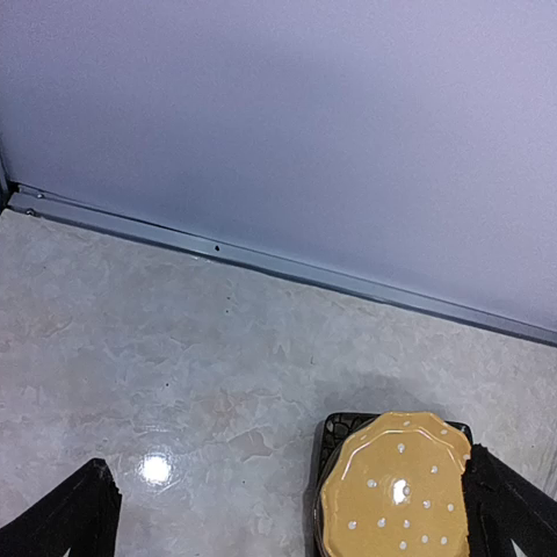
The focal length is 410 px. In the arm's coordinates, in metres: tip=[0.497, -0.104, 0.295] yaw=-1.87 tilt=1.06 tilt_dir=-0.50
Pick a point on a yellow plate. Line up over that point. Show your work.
Yellow plate: pixel (391, 492)
Where the gripper would land: (184, 502)
Error right in the image: about 0.188 m
Error up in the image: about 0.005 m
Image right, in the arm's axes = (cos(yaw), sin(yaw)) = (cos(-1.87), sin(-1.87)) = (-0.295, -0.956)
Image up, in the arm's axes = (-sin(yaw), cos(yaw)) = (0.956, -0.295)
Move = error right * image right + error up * image up = 0.188 * (-0.295, -0.956) + 0.005 * (0.956, -0.295) = (-0.051, -0.181) m
New position = tip + move = (0.497, -0.104) + (-0.051, -0.181) = (0.446, -0.285) m
Length of the move = sqrt((-0.051)^2 + (-0.181)^2) = 0.188 m
Lined up already (within 0.02 m)? 0.188 >= 0.02, so no
